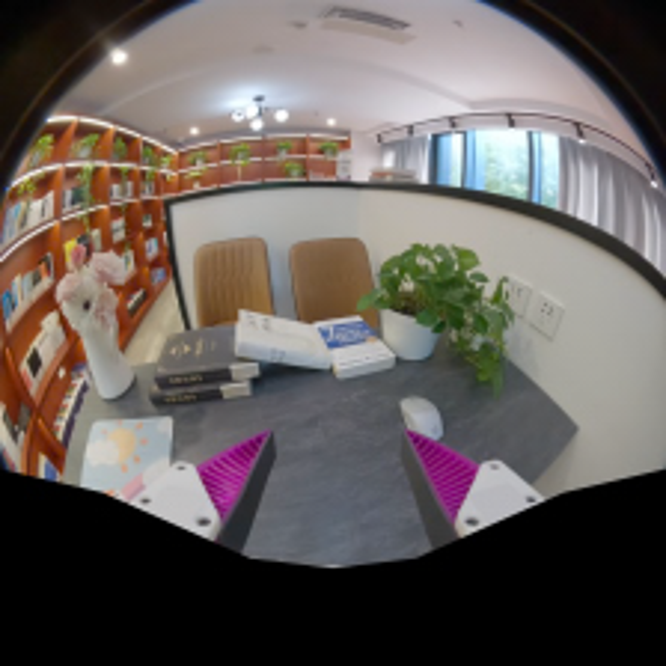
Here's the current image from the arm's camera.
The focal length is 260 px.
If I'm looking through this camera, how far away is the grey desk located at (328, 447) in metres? ~0.41m
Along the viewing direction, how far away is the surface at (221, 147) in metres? ~3.31m
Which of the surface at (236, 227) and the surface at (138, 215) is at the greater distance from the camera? the surface at (138, 215)
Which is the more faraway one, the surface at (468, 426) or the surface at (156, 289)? the surface at (156, 289)
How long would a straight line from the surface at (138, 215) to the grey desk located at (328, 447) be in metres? ~3.17m
